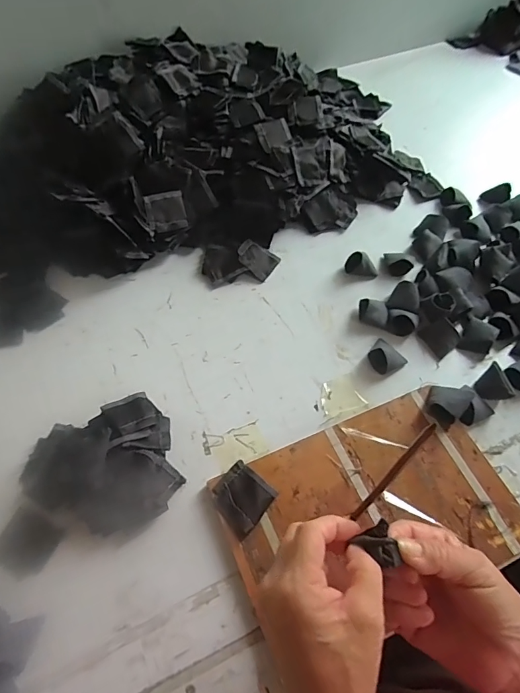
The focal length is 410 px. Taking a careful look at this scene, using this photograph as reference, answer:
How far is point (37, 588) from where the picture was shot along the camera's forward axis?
1.225ft

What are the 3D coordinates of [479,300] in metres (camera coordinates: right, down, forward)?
(0.279, -0.058, 0.527)

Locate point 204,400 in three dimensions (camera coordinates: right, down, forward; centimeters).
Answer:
(-6.4, 6.2, 47.5)

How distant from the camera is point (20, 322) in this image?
526 mm

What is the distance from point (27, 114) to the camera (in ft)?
1.909

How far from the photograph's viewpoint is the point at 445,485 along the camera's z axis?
0.415 meters

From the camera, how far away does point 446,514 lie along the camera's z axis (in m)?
0.400

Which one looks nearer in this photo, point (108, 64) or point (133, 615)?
point (133, 615)

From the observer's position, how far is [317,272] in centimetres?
58.0

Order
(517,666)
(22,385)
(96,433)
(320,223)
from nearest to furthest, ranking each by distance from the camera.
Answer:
(517,666), (96,433), (22,385), (320,223)

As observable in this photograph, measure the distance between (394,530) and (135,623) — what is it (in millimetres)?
248

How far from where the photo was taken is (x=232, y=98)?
0.621 m

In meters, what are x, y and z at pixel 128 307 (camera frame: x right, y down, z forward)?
(-0.172, -0.051, 0.542)

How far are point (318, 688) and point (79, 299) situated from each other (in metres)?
0.489

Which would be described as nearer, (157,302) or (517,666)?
(517,666)

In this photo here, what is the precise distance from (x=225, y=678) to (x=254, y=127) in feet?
2.040

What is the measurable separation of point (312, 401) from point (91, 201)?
14.47 inches

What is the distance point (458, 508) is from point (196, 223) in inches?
18.60

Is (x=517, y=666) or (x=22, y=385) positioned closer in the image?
(x=517, y=666)

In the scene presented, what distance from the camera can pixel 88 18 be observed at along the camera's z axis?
65.4 centimetres

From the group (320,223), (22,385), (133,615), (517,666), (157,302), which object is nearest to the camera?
(517,666)

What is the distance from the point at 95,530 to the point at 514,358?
501 millimetres

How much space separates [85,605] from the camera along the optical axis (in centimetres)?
36.8
